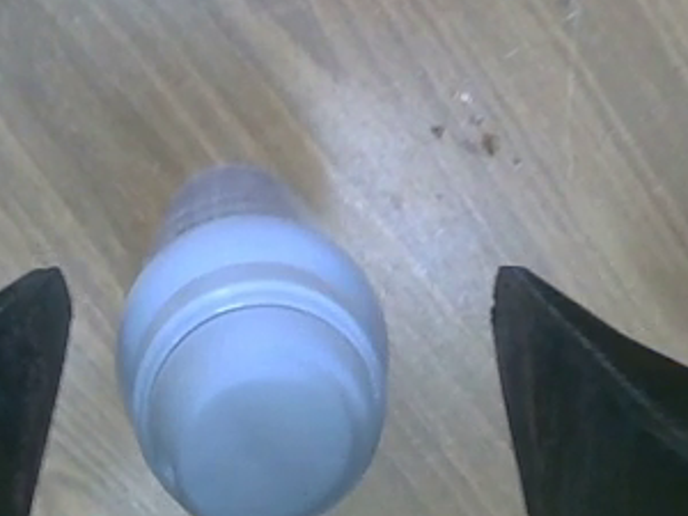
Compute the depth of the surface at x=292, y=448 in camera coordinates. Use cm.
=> Estimated at 10.8 cm.
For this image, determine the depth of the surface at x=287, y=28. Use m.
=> Looks like 0.249 m.
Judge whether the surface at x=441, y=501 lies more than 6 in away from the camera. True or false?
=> true
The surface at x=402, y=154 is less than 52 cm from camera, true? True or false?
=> true
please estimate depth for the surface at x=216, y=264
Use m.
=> It's 0.129 m away.
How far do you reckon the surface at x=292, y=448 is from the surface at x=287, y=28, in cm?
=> Approximately 16.6 cm.
